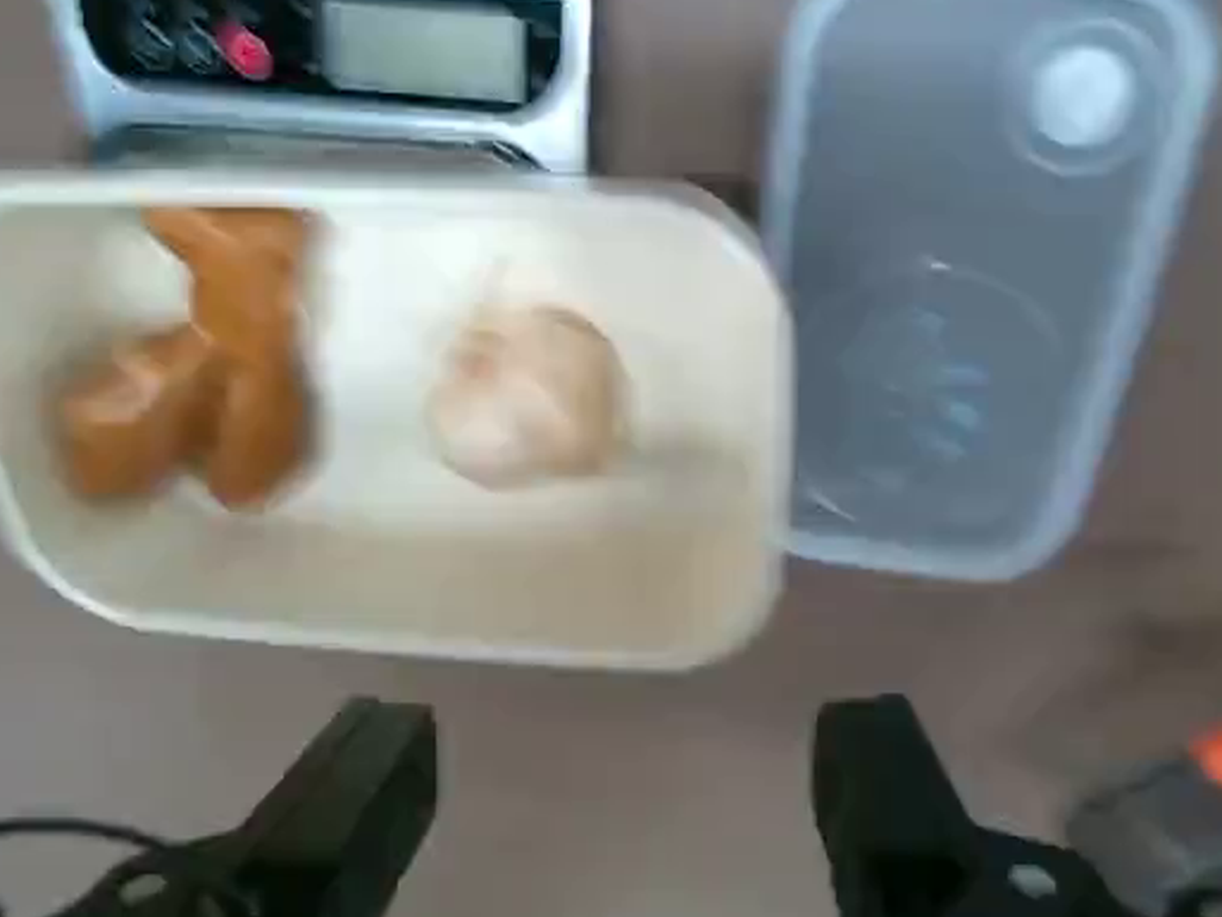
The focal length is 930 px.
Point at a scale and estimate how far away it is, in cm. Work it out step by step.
Position in the image: (241, 22)
Opposite edges: (51, 14), (589, 30)
Size in pixels = √((589 − 51)² + (30 − 14)²) = 538 px
Physical size ≈ 15.2 cm
Depth = focal length × physical size / size in pixels = 930 × 15.2 / 538 = 26.3 cm
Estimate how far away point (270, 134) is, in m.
0.260
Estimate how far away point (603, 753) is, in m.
0.379
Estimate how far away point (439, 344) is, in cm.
25.4
